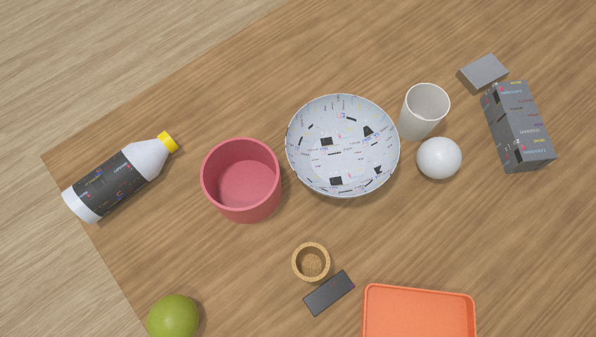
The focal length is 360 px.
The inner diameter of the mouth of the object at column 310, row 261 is 4 cm.
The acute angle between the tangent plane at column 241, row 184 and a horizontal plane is 0°.
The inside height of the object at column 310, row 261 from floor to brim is 4 cm.
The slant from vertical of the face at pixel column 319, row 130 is 48°.
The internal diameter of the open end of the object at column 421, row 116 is 5 cm.
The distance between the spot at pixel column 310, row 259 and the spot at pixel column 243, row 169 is 15 cm.
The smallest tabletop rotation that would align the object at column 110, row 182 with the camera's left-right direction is 42°.
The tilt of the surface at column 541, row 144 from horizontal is 0°.
